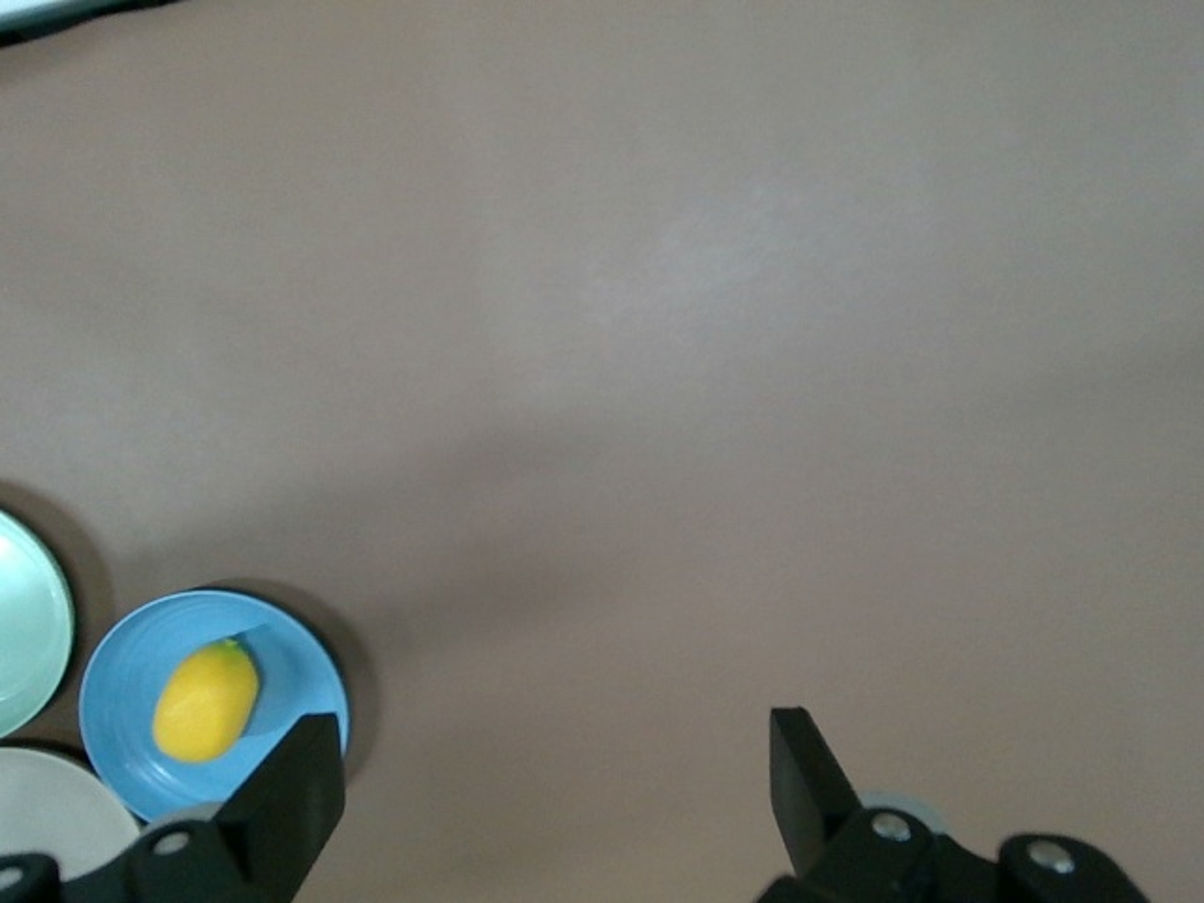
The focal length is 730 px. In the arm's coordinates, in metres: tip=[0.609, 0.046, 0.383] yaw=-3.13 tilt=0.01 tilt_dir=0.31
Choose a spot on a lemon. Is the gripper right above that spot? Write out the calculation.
Lemon: pixel (207, 700)
Where the gripper would land: (592, 473)
Offset right in the image: about -0.267 m
Offset up in the image: about -0.146 m
Image right, in the arm's axes = (cos(yaw), sin(yaw)) = (cos(-3.13), sin(-3.13)) = (-1.000, -0.012)
Image up, in the arm's axes = (-sin(yaw), cos(yaw)) = (0.012, -1.000)
Move = offset right * image right + offset up * image up = -0.267 * (-1.000, -0.012) + (-0.146) * (0.012, -1.000) = (0.265, 0.149) m
New position = tip + move = (0.609, 0.046) + (0.265, 0.149) = (0.874, 0.195) m
Distance to move = sqrt(0.265^2 + 0.149^2) = 0.304 m
Lined up (within 0.02 m)? 0.304 >= 0.02, so no
